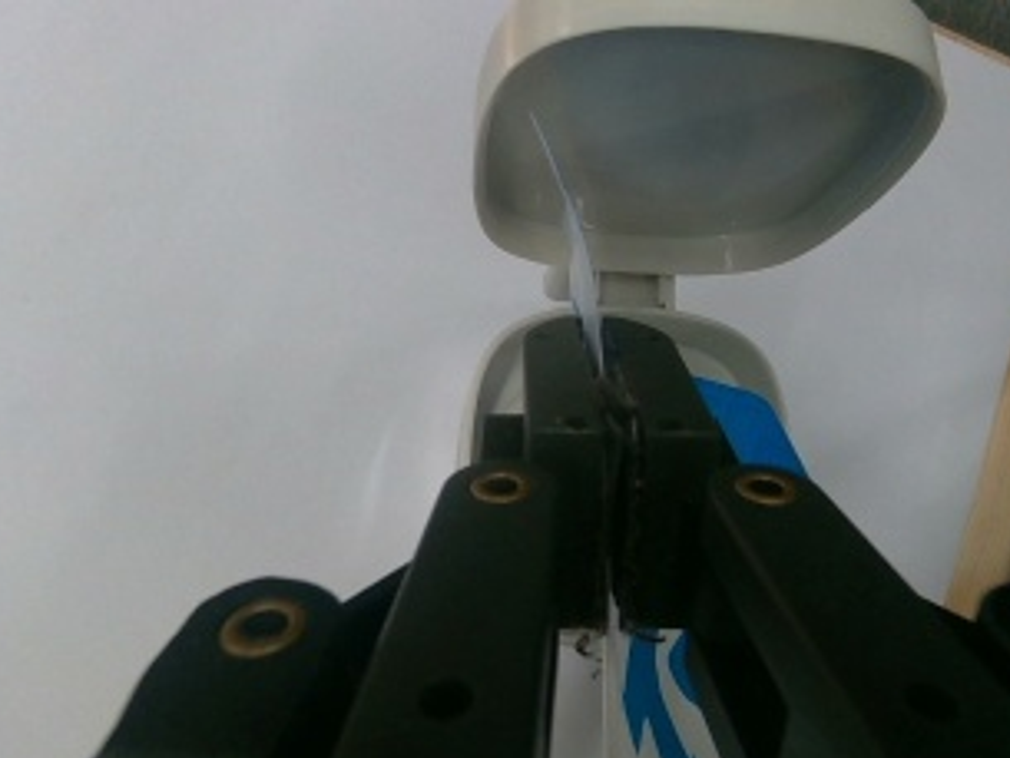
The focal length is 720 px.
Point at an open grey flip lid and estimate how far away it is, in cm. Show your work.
Position in the image: (710, 137)
Opposite edges: (478, 137), (928, 137)
Size in pixels = 928 - 478 = 450 px
Real size ~ 7.1 cm
Depth = focal length * real size / size in pixels = 720 * 7.1 / 450 = 11.4 cm
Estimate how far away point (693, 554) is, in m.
0.089
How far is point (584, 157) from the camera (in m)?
0.130
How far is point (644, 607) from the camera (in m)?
0.090
